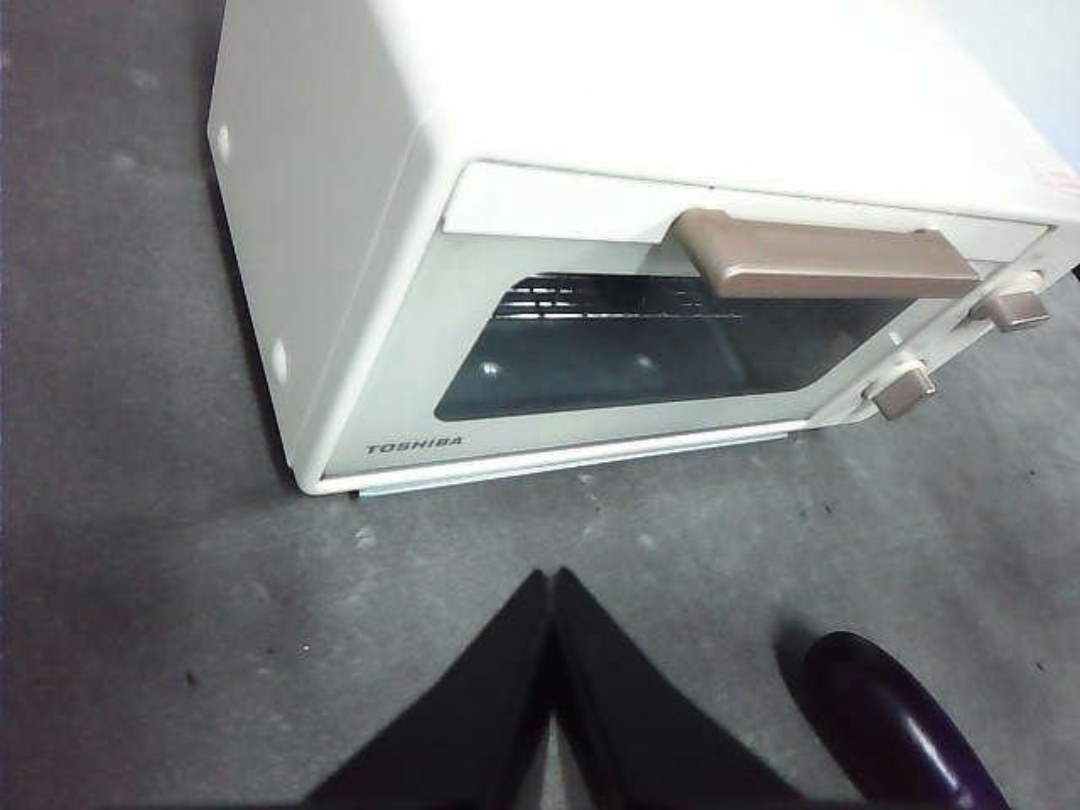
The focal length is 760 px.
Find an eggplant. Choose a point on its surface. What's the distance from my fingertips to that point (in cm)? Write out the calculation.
Where the fingertips would meet: pixel (558, 590), depth: about 12.3 cm
Eggplant: pixel (901, 750), depth: about 33.9 cm
Ahead = object depth - fingertip depth = 33.9 - 12.3 = 21.6 cm
Right of the fingertips: about 15.2 cm
Down from the fingertips: about 12.2 cm
Distance = sqrt(ahead^2 + right^2 + down^2) = sqrt(21.6^2 + 15.2^2 + 12.2^2) = 29.1 cm
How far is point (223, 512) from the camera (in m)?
0.311
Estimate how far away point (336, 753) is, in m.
0.280
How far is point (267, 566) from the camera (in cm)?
30.7
